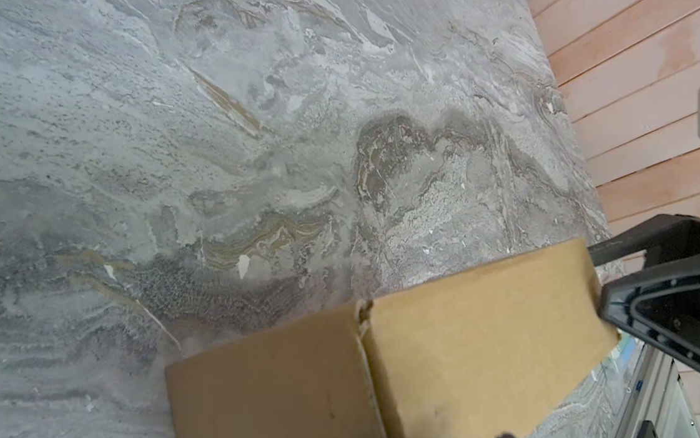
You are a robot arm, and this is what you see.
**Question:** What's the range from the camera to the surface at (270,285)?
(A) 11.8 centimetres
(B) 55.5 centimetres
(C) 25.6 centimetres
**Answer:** (C)

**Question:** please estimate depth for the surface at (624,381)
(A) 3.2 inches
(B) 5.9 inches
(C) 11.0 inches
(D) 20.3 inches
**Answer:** (D)

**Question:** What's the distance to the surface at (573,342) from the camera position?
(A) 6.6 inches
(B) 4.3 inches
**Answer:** (A)

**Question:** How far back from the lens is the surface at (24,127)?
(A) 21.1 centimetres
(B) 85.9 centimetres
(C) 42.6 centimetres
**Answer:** (A)

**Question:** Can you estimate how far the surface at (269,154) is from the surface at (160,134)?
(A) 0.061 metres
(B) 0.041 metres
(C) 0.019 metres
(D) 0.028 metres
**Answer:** (A)

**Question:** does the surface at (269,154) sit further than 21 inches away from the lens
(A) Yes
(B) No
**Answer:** (B)

